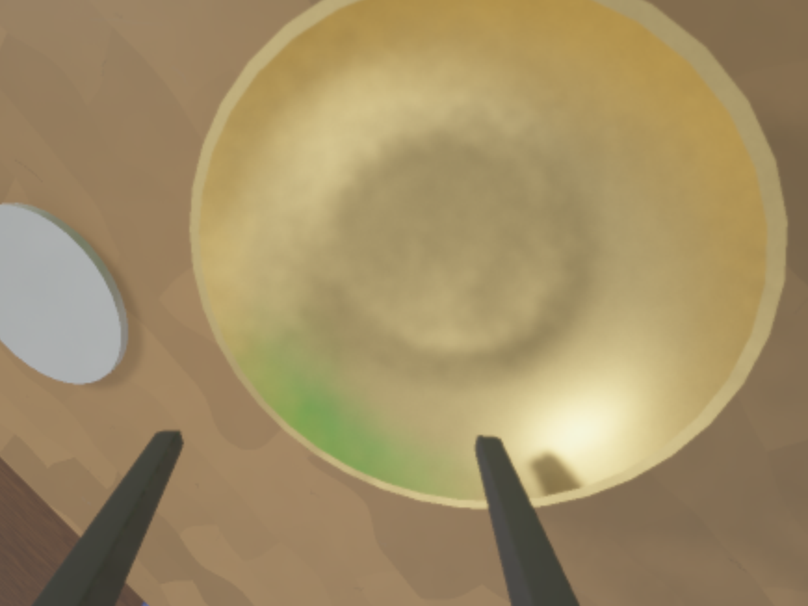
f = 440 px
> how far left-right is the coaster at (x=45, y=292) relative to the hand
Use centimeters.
left 12.9cm
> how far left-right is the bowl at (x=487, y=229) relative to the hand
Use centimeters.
right 4.5cm
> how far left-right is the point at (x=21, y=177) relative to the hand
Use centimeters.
left 12.7cm
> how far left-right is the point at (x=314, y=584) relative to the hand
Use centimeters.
left 1.5cm
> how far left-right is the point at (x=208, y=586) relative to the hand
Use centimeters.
left 8.0cm
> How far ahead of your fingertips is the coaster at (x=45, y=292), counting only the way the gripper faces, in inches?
3.0in
